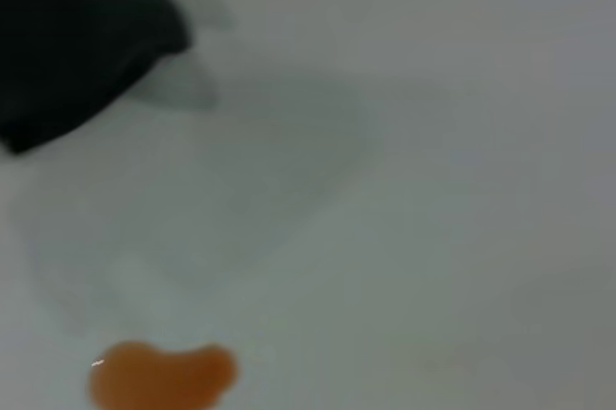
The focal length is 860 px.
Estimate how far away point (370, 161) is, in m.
0.307
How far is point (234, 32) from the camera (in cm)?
32.3
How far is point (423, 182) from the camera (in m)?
0.306
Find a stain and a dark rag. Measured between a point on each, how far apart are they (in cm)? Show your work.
Stain: pixel (159, 390), depth ≈ 26.6 cm
Dark rag: pixel (9, 30), depth ≈ 28.8 cm
Gap in the image plane ≈ 12.8 cm
Depth gap = 28.8 - 26.6 = 2.2 cm
Total distance = √(gap in the image plane² + depth gap²) = √(12.8² + 2.2²) = 13.0 cm
